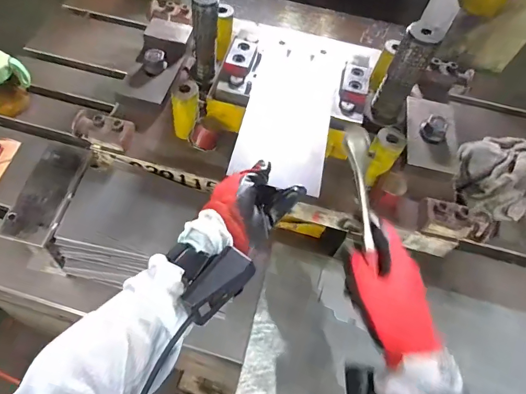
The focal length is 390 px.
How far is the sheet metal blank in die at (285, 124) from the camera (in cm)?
58.7
